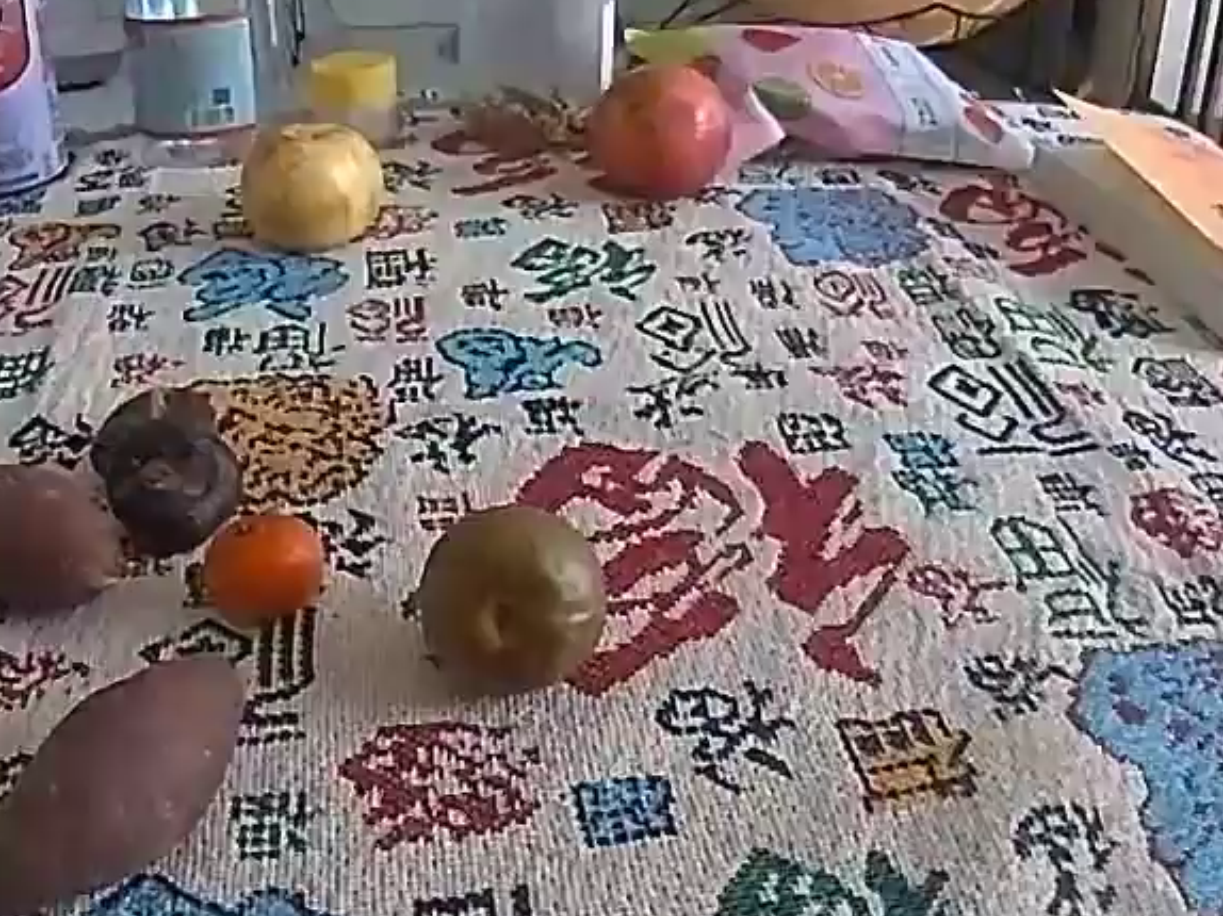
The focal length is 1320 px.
Does a leftward nudge carry the yellow apple at pixel (314,173) away from the centre or toward the centre of the image?
=> away from the centre
If the yellow apple at pixel (314,173) and the dark brown fruit at pixel (514,586) are sorted by x with reverse=True, which ends up last, the yellow apple at pixel (314,173) or the dark brown fruit at pixel (514,586)?
=> the yellow apple
